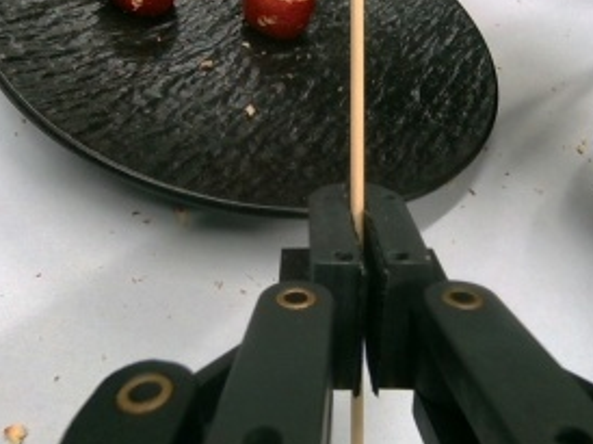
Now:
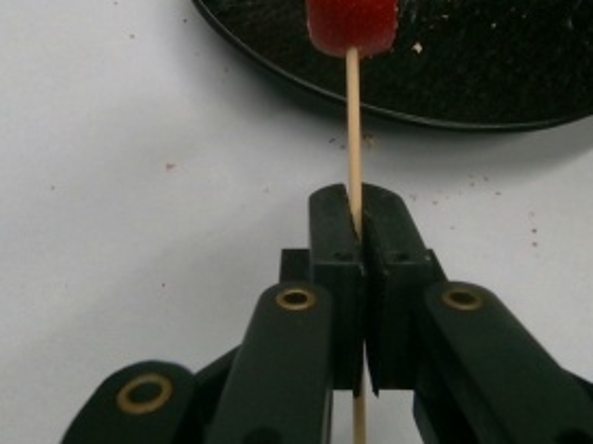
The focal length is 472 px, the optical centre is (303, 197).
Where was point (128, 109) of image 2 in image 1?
out of view
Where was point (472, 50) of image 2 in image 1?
[312, 116]
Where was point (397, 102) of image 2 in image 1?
[201, 178]
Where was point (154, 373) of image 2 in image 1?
on the gripper
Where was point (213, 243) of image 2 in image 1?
out of view
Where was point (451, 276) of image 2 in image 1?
hidden
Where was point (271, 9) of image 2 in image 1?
[84, 55]
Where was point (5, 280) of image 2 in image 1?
out of view
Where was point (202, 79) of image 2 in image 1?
out of view
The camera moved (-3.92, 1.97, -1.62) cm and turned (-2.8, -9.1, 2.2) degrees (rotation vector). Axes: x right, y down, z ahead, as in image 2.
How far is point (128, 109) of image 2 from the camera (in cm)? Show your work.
Match in image 1: out of view, so can't triangulate
Depth: about 17.1 cm
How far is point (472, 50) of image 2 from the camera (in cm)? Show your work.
Match in image 1: (312, 116)
Lens distortion: small
Corrected for the turn = (312, 116) rotated by (2.8, 9.1, -2.2) degrees = (385, 89)
Disparity in x = 385 - 472 = -87 px
Pixels from centre = 385 - 303 = 82 px
Depth = (focal length * move right - pixels from centre * move ahead) / disparity = (472 * (-3.92) - 82 * (-1.62)) / (-87) = (-1850.24 - (-132.84)) / (-87) = -1717.4 / (-87) = 19.7 cm
